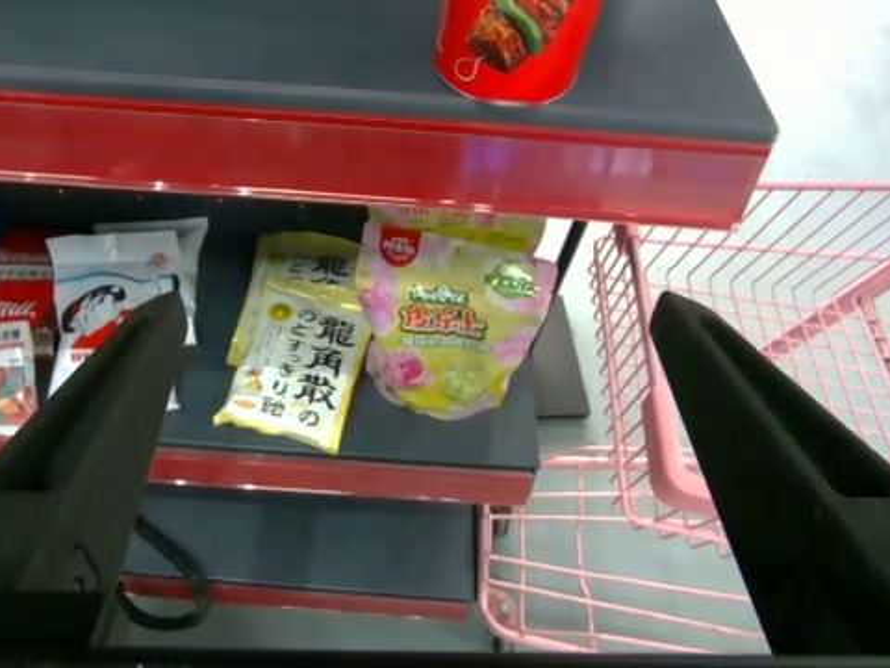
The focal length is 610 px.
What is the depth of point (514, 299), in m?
0.514
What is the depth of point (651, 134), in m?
0.312
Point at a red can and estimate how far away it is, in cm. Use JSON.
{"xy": [512, 43], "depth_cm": 28.6}
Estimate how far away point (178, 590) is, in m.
0.924
